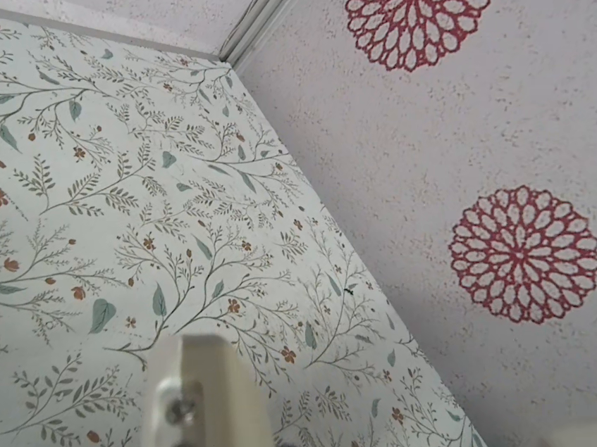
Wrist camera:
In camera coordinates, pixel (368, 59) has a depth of 30 in.
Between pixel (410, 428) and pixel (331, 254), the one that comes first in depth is pixel (410, 428).
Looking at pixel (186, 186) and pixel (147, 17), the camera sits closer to pixel (186, 186).
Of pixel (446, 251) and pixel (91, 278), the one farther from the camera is pixel (446, 251).
